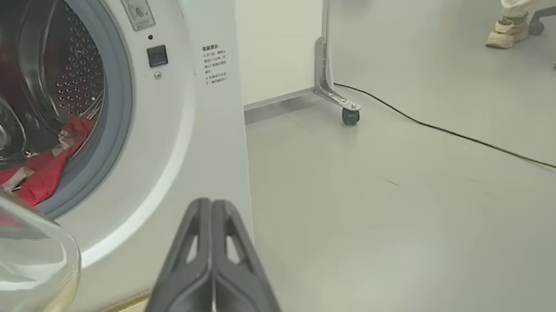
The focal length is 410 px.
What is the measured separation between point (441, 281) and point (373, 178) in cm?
26.2

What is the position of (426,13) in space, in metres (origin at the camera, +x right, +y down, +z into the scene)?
(0.608, -0.592, 1.760)

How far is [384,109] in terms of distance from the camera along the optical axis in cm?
113.9

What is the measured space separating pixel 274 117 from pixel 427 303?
59.7 cm

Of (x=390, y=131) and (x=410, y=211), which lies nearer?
(x=410, y=211)

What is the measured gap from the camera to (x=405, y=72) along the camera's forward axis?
4.307ft

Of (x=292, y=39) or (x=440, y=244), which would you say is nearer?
(x=440, y=244)

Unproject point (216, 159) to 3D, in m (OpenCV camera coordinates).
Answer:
(-0.067, 0.004, 0.437)

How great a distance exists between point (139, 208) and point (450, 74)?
3.772 feet

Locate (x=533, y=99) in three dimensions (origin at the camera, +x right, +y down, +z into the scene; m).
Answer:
(0.673, -0.153, 1.181)

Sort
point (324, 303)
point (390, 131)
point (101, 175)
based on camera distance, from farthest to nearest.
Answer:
point (390, 131)
point (324, 303)
point (101, 175)

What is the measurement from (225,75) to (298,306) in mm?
402

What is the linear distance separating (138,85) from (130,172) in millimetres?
96

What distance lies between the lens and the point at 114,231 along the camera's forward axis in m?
0.420

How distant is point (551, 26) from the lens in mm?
1617

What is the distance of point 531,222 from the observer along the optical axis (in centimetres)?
80.8

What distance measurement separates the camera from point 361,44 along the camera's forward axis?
1.496 meters

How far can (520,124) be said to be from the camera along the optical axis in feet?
3.534

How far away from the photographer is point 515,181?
35.56 inches

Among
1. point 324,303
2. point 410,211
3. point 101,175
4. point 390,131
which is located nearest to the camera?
point 101,175

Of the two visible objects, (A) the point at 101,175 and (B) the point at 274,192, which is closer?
(A) the point at 101,175

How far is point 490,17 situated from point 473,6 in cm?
15.8

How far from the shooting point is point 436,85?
1.247 metres
